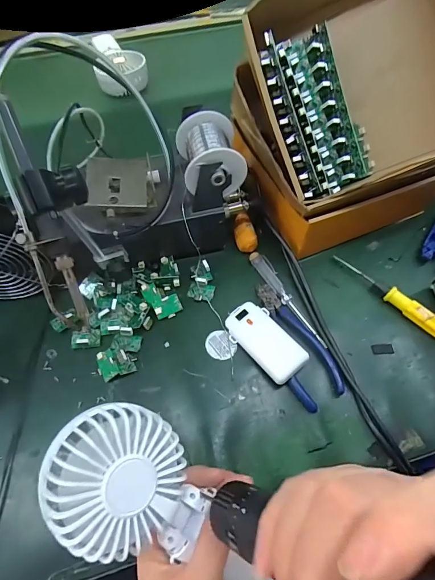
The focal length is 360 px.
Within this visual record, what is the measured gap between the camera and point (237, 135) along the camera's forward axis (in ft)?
1.522

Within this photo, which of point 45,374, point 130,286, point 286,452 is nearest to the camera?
point 286,452

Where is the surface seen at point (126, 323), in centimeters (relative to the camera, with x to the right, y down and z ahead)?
(-10.4, 3.8, 41.2)

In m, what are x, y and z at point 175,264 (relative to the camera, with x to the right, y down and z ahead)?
(-0.051, -0.031, 0.434)

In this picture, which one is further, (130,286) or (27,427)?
(130,286)

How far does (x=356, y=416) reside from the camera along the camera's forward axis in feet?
1.179

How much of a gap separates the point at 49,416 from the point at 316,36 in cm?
47.5

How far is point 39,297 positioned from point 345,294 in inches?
14.51

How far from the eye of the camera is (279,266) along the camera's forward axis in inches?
18.00

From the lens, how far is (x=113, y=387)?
0.377 meters

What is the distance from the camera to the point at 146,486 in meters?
0.220

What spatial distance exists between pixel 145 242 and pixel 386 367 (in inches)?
12.44

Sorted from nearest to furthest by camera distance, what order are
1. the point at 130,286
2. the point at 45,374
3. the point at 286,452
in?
the point at 286,452 → the point at 45,374 → the point at 130,286

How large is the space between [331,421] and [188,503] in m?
0.176

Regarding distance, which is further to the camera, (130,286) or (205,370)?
(130,286)

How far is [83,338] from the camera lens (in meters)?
0.398

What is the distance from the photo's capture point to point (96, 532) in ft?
0.669

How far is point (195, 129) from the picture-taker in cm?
38.8

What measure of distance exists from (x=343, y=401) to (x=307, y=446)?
0.059 meters

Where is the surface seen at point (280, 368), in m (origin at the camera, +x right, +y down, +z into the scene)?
(0.065, 0.081, 0.367)

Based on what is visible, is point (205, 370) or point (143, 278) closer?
point (205, 370)

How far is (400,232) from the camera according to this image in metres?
0.478

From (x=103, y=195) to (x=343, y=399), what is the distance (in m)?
0.330
